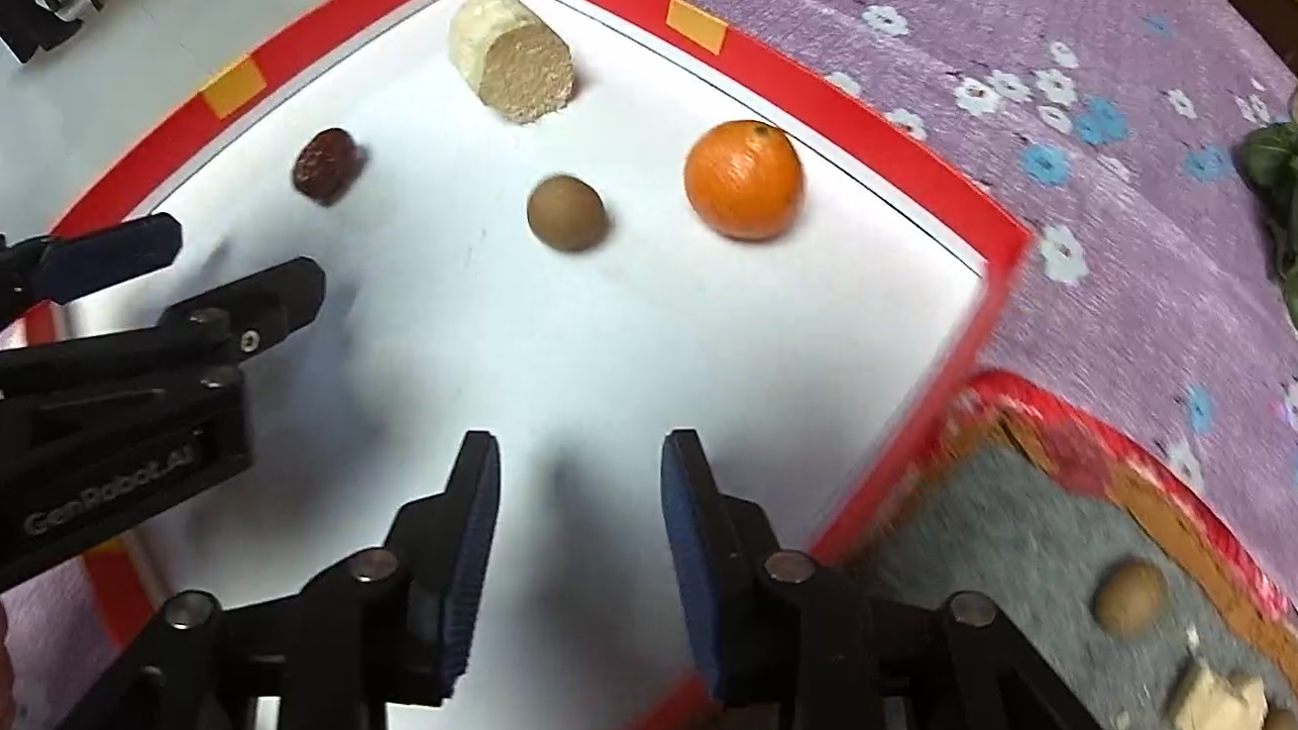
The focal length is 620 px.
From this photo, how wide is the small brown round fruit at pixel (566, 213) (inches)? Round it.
Around 1in across.
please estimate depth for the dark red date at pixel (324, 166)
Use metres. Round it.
It's roughly 0.19m from the lens.
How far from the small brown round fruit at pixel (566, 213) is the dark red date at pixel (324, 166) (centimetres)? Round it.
Around 9cm.
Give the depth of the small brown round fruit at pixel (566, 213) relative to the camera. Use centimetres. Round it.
It's roughly 17cm from the lens.
